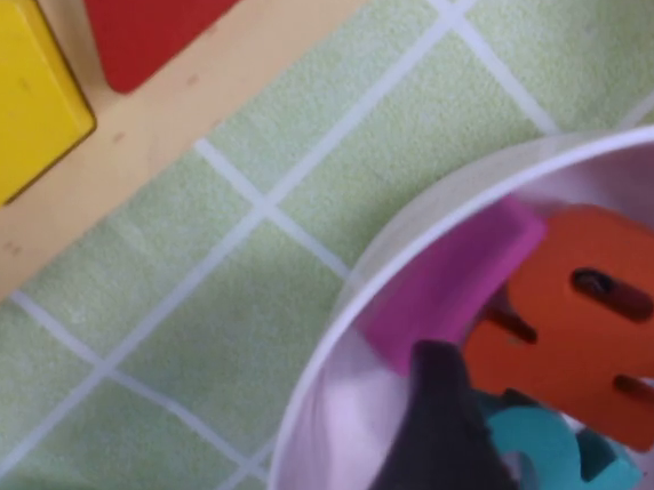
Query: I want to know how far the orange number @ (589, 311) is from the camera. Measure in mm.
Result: 122 mm
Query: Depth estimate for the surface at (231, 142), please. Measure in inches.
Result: 5.3 in
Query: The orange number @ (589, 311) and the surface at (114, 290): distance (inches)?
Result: 3.6 in
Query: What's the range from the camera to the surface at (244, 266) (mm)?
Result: 143 mm
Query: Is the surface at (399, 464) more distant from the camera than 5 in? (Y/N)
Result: N
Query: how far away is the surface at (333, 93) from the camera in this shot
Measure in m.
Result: 0.131 m
